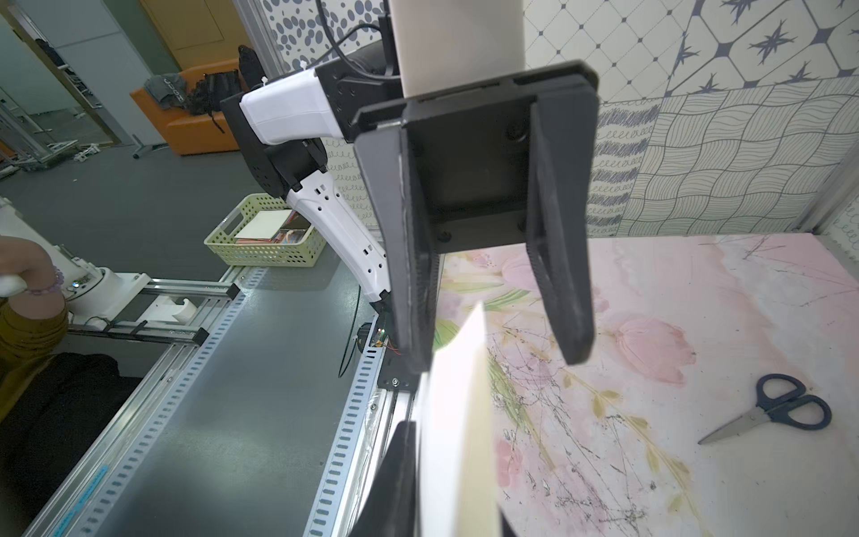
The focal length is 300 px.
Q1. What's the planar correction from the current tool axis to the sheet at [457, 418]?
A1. Right: 0.7 centimeters; up: 2.3 centimeters.

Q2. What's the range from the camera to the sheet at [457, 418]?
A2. Roughly 7.4 centimeters.

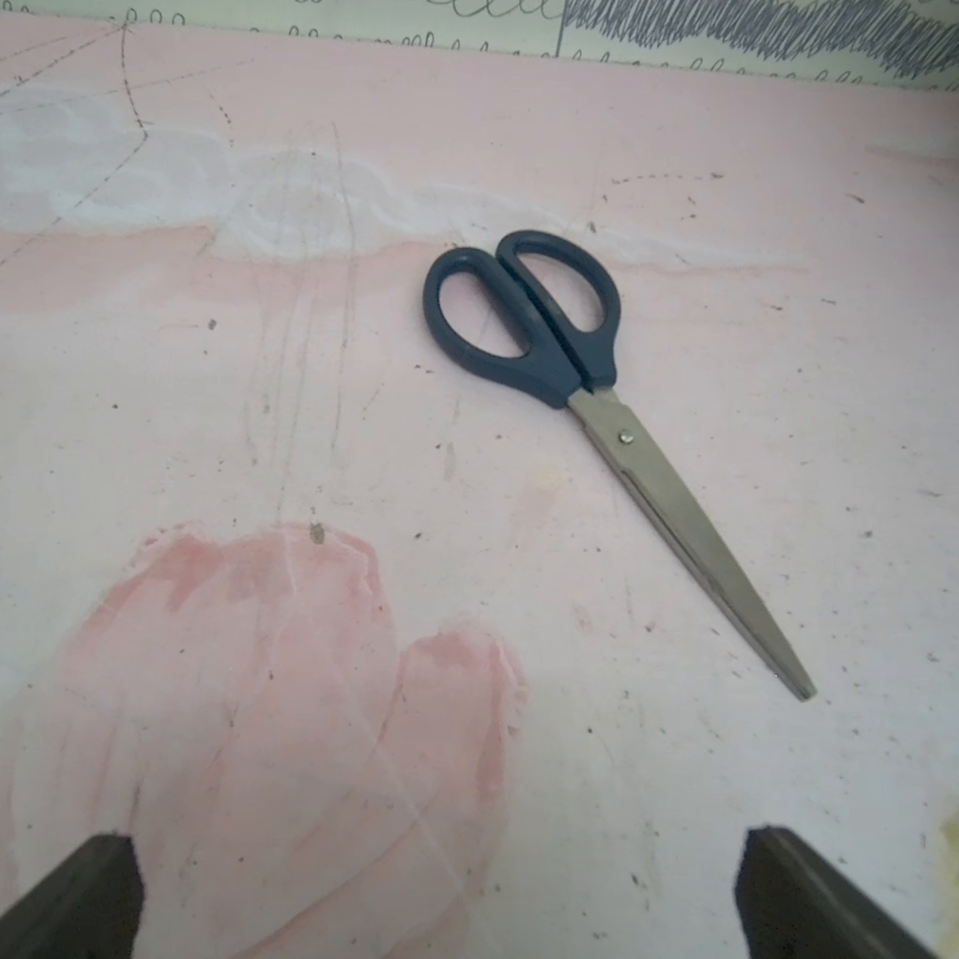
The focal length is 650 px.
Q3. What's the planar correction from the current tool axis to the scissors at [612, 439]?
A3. Right: 5.3 centimeters; up: 1.5 centimeters.

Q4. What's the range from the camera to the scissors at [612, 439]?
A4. Roughly 19.7 centimeters.

